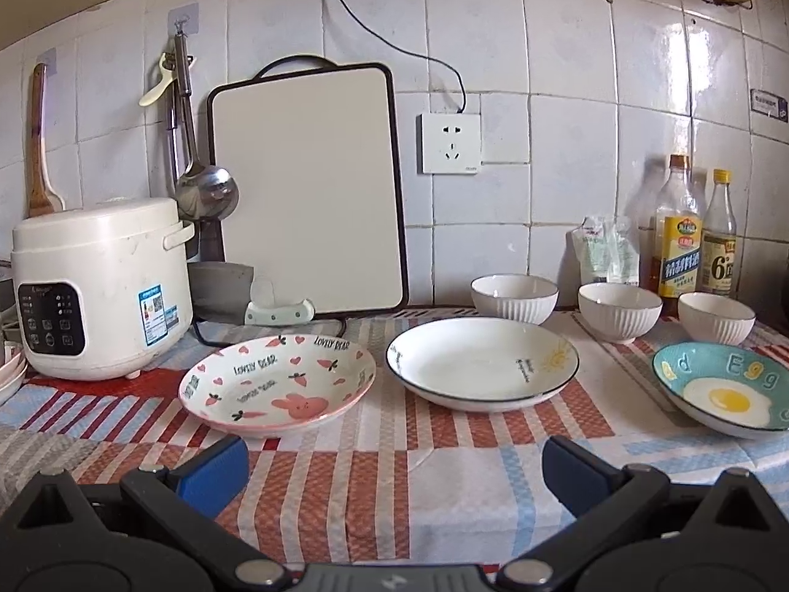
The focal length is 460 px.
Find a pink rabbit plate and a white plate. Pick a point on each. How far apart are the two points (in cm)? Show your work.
Pink rabbit plate: pixel (268, 387), depth: about 47.3 cm
White plate: pixel (485, 365), depth: about 50.5 cm
Difference in the image plane: about 23.8 cm
Depth difference = 50.5 - 47.3 = 3.2 cm
Straight-line distance = sqrt(difference in the image plane^2 + depth difference^2) = sqrt(23.8^2 + 3.2^2) = 24.0 cm
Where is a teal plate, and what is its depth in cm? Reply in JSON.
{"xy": [738, 392], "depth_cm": 39.5}
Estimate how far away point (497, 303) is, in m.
0.564
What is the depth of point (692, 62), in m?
0.558
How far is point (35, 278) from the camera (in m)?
0.414
